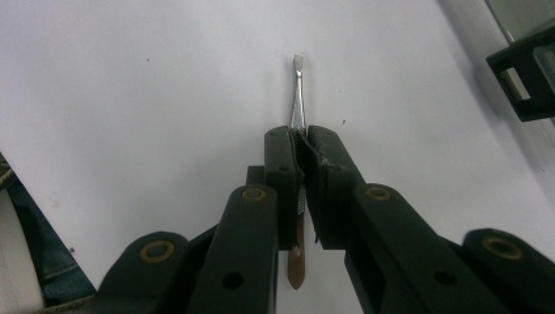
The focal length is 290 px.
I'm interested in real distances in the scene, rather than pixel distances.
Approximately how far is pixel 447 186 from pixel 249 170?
7.7cm

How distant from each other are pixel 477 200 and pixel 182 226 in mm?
116

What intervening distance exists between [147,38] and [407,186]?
0.114 m

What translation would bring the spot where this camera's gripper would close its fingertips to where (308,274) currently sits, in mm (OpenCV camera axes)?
(4, 40, 1)

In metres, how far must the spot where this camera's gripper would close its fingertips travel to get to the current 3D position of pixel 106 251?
0.083

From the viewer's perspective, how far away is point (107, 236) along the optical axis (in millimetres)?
113

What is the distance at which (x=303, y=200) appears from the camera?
3.77 inches

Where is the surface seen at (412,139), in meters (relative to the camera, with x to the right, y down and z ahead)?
(0.052, -0.007, 0.108)

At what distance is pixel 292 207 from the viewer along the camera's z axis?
78 mm

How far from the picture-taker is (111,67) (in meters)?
0.107

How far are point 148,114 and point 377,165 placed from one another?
0.090 m

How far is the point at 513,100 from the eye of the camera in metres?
0.100

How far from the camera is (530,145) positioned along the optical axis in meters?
0.108

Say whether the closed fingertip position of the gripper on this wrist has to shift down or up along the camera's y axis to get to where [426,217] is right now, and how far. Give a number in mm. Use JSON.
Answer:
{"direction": "down", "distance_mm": 17}

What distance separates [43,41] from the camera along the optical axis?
0.349ft

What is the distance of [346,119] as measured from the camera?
0.108 meters

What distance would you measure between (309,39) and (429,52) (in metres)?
0.045

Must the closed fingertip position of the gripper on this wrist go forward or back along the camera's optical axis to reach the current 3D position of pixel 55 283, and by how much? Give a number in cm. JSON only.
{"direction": "forward", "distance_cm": 8.3}

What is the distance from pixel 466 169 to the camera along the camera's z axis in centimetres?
10.9

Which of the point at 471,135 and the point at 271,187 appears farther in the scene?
the point at 471,135

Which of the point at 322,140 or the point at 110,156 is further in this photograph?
the point at 110,156

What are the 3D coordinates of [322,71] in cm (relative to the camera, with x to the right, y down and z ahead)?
(1.7, -3.2, 10.6)

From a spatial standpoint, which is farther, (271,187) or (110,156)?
(110,156)

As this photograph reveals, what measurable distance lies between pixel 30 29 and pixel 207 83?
0.069 meters

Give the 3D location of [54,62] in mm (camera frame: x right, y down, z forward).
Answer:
(-84, -36, 107)
